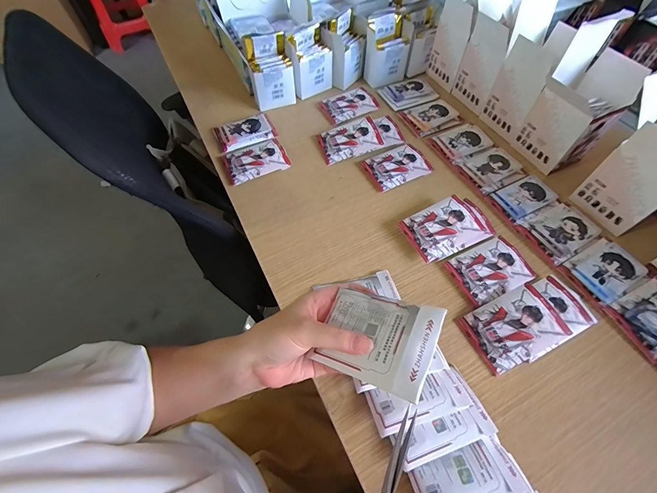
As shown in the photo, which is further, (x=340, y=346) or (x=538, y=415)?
(x=538, y=415)

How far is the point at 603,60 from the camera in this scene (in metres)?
0.483

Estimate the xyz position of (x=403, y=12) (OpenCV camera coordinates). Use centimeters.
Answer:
(14.6, -45.3, 61.1)

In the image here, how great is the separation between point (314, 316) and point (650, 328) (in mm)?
406

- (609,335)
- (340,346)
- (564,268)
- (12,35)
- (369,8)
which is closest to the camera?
(340,346)

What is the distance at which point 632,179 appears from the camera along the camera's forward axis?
0.418 m

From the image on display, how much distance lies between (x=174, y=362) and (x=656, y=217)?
69.5 cm

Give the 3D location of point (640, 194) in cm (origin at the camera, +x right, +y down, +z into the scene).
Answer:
(41.0, -6.9, 41.5)

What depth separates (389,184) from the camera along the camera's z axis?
20.30 inches

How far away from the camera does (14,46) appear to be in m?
0.501

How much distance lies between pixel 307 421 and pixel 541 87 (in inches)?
25.20

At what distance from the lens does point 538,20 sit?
499mm

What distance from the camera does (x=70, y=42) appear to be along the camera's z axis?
570 millimetres

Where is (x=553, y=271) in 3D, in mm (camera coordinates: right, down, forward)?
(311, 34, 436)

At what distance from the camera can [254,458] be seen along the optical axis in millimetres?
434

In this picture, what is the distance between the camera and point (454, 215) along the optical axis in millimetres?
456

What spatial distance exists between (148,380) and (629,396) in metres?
0.514

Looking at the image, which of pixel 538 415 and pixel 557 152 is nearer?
pixel 538 415

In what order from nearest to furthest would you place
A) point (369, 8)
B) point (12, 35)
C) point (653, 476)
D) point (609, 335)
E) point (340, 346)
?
point (340, 346) → point (653, 476) → point (609, 335) → point (12, 35) → point (369, 8)

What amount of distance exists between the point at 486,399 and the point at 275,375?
0.243 meters

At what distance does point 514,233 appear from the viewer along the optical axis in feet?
1.533

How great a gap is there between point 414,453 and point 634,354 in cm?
30.0

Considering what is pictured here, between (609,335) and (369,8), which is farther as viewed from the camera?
(369,8)
